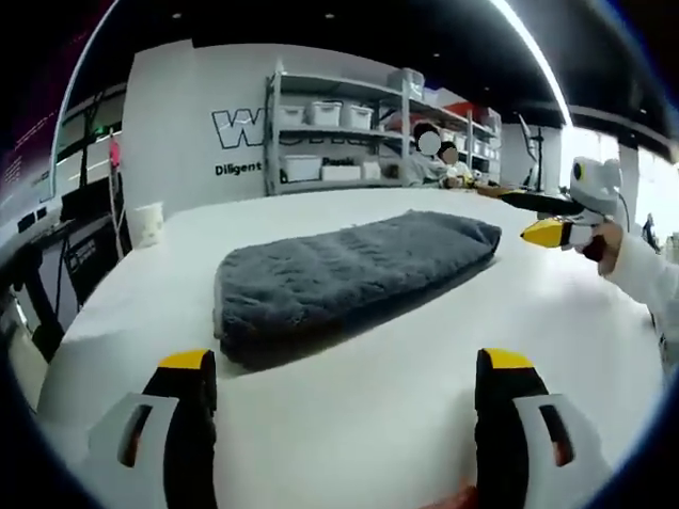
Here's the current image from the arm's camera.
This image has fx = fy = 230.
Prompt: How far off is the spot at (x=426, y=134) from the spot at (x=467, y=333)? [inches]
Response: It comes to 74.3 in.

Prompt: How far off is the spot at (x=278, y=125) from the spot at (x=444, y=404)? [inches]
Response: It comes to 82.0 in.

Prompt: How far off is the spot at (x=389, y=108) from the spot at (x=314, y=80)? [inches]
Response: It comes to 57.4 in.

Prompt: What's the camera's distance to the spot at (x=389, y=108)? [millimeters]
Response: It's roughly 2754 mm from the lens.

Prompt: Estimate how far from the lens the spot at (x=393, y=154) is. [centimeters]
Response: 302.3 cm.

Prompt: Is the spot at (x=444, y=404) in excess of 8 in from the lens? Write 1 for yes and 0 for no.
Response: 0

